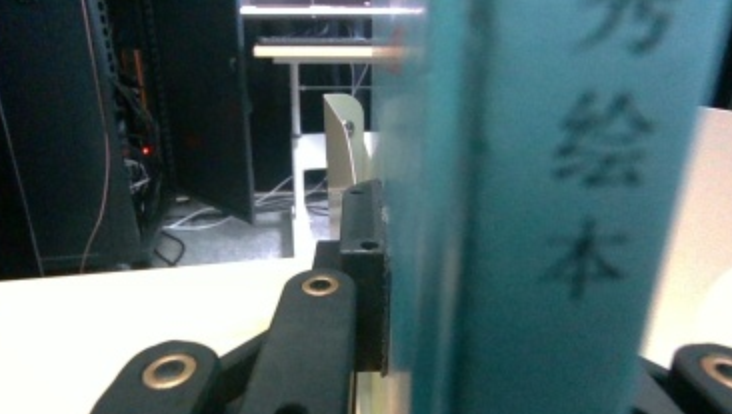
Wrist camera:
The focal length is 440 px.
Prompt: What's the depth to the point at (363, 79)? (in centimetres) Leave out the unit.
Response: 196.7

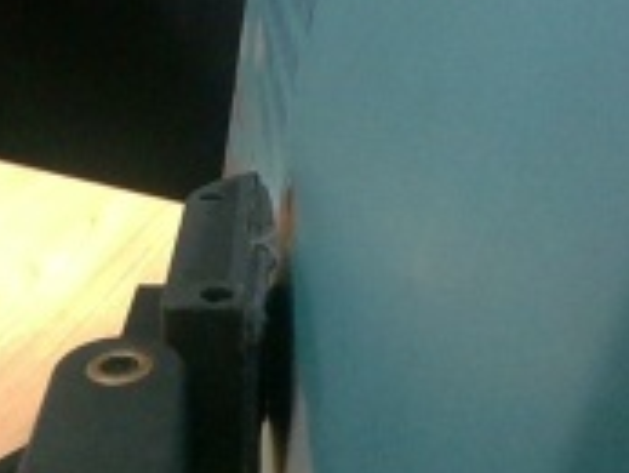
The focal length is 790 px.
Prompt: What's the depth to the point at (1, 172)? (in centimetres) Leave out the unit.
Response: 47.0

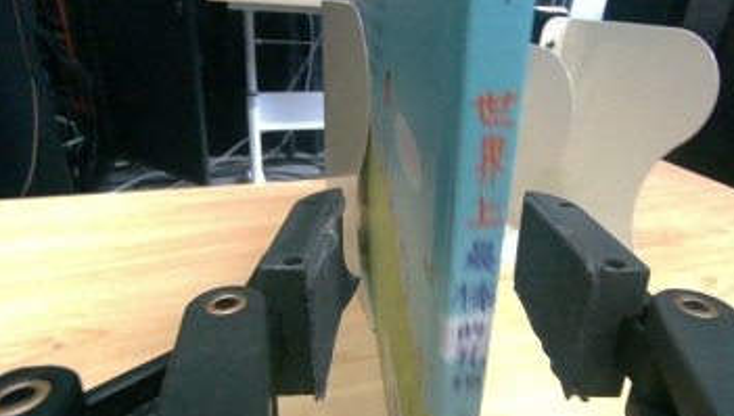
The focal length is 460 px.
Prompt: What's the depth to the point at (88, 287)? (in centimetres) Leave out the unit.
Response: 29.1

